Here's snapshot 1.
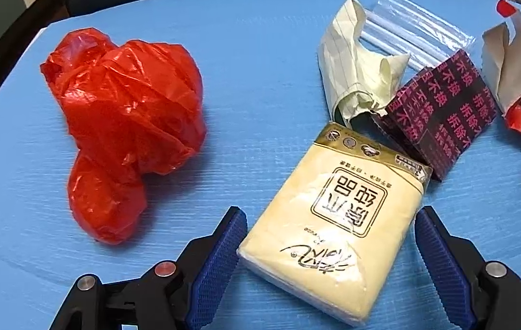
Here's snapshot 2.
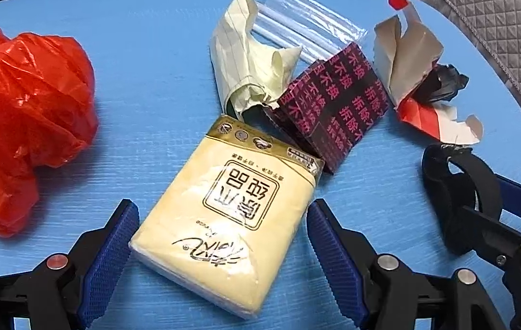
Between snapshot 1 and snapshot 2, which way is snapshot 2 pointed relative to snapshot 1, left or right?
right

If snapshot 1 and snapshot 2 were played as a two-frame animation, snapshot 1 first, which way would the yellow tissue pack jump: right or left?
left

